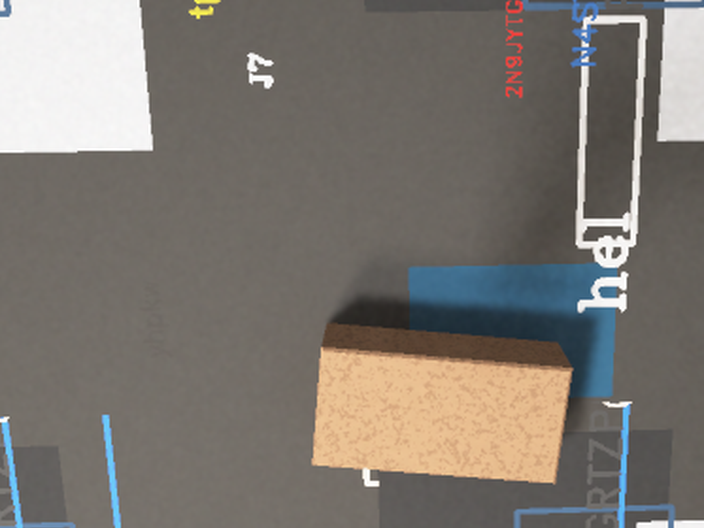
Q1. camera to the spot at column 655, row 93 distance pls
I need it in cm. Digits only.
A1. 24.3

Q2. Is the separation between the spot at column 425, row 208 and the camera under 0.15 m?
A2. Nope

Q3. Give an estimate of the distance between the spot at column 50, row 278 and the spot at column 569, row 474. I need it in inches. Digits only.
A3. 6.3

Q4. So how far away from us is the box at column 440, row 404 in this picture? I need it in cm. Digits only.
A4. 24.1

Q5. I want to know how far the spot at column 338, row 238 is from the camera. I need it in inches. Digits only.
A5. 10.1

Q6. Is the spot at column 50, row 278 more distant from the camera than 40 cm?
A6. Nope

